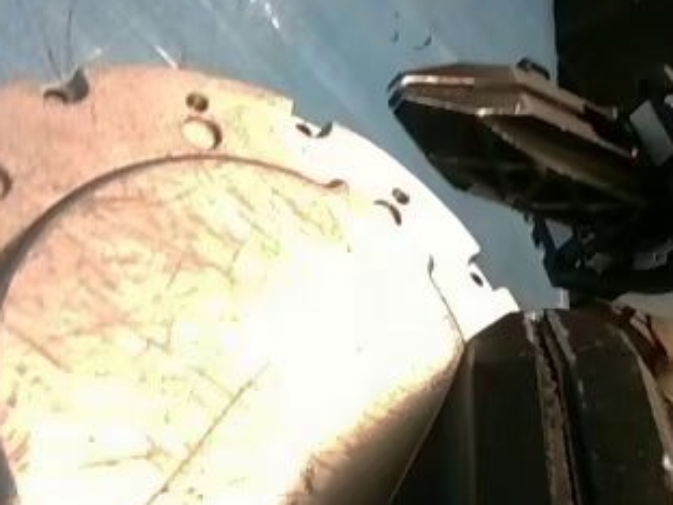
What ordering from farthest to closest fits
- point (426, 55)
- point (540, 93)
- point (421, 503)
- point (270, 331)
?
point (426, 55), point (540, 93), point (270, 331), point (421, 503)

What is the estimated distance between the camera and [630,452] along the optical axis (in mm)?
66

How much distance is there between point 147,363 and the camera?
0.08 metres

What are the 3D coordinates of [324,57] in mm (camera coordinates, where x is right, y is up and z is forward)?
(-4, 74, 322)

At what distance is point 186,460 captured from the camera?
7.7 cm

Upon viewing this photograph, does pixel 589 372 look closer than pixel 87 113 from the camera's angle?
Yes

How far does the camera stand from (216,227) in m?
0.09

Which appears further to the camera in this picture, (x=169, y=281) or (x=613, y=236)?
(x=613, y=236)

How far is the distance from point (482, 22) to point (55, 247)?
455mm

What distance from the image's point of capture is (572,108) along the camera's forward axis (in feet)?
0.61

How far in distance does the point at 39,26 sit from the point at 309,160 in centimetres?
11.2

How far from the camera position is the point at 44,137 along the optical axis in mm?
92

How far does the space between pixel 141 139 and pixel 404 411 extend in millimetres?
41

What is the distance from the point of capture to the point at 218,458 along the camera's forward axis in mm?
79

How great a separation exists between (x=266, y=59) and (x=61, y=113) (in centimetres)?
20.3

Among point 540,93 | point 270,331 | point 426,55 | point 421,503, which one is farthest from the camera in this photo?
point 426,55

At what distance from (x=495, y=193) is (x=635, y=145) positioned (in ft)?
0.14

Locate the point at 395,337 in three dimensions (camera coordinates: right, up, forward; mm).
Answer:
(7, -10, 99)

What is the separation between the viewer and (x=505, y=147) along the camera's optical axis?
0.553ft

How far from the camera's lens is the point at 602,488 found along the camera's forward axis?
0.06 m

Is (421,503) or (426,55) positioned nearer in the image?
(421,503)

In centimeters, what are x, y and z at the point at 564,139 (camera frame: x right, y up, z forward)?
(4.9, 2.4, 17.7)
